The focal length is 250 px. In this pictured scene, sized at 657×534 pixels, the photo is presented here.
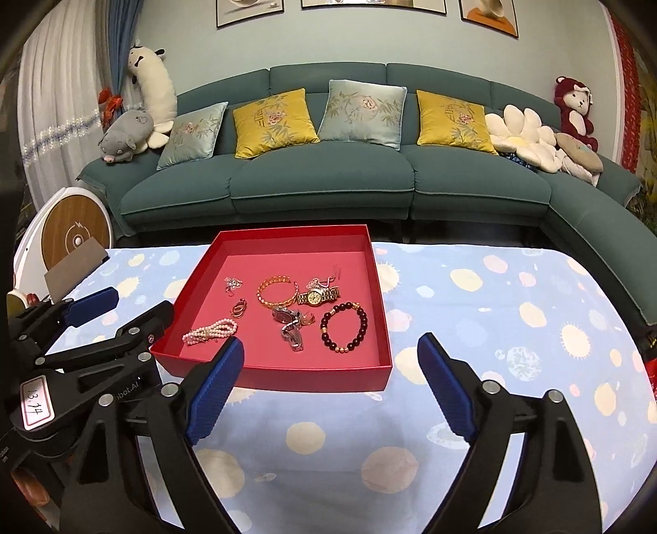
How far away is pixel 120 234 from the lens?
3.497 ft

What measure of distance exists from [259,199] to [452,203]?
723mm

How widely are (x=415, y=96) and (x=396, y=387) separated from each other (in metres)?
1.47

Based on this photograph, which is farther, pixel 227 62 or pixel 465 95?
pixel 227 62

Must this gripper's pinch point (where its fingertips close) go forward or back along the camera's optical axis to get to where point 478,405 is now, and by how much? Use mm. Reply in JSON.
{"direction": "back", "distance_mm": 66}

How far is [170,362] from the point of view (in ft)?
0.68

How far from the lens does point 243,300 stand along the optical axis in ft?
1.05

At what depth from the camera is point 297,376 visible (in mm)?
200

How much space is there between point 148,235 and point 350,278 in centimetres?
147.2

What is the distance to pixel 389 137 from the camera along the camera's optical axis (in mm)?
1083

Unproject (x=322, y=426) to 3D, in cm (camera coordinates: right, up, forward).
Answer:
(-0.6, -14.3, 19.5)

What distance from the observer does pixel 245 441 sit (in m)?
0.18

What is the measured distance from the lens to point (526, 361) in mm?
213

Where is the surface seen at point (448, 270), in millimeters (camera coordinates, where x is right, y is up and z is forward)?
(181, -7, 354)

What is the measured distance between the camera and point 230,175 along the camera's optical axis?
92.9 centimetres

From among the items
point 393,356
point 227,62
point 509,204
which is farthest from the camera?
point 227,62

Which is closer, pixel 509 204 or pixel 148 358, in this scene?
pixel 148 358

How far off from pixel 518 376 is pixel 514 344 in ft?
0.16

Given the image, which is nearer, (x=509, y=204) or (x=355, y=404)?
(x=355, y=404)

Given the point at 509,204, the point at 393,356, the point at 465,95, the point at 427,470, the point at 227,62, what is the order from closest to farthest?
the point at 427,470
the point at 393,356
the point at 509,204
the point at 465,95
the point at 227,62

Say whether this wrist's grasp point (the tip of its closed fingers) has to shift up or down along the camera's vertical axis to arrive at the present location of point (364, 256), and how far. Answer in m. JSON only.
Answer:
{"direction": "up", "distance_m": 0.053}

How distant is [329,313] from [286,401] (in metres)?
0.12

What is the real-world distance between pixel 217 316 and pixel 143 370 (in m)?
0.23

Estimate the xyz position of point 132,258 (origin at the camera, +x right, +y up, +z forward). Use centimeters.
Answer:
(-43.4, 1.7, 43.7)

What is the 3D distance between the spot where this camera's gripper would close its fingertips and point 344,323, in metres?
0.17

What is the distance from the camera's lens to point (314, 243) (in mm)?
396

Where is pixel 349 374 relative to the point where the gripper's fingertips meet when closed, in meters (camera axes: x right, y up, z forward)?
(0.016, -0.053, 0.067)
